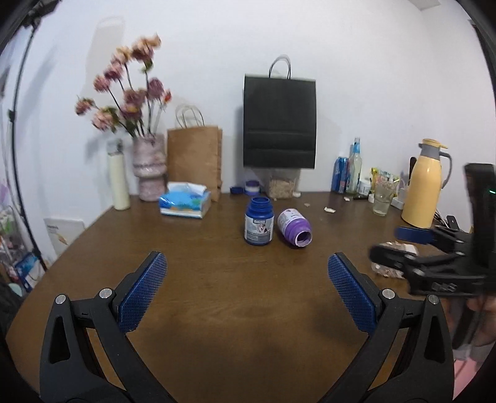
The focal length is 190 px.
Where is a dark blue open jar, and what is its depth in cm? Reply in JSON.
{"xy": [259, 222], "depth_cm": 38.6}
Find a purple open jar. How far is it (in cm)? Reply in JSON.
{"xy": [294, 228], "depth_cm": 38.2}
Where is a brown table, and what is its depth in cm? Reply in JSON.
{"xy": [217, 273], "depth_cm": 31.7}
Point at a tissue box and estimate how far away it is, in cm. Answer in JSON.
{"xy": [185, 203], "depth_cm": 50.5}
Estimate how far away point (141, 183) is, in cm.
61.1
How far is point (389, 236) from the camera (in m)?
0.42
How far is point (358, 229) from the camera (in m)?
0.47
